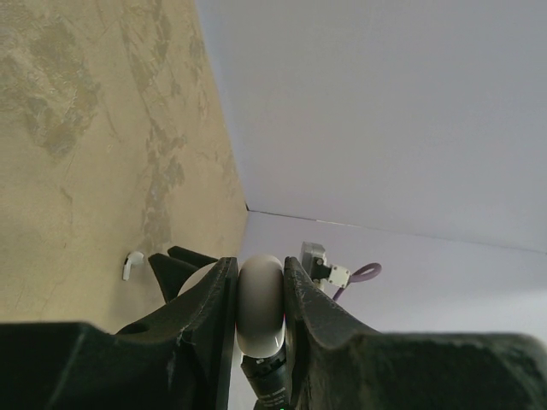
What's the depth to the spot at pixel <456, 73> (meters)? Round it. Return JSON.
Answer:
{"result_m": 0.50}
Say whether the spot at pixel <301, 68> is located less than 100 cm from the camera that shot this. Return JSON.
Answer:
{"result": true}
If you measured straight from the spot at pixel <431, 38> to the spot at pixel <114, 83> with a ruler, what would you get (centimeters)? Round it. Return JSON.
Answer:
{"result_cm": 41}
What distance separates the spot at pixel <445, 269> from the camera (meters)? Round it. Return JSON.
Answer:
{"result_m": 0.96}
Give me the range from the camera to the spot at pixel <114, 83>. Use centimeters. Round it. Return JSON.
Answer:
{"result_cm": 30}
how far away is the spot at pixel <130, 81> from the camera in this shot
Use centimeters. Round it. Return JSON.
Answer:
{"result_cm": 32}
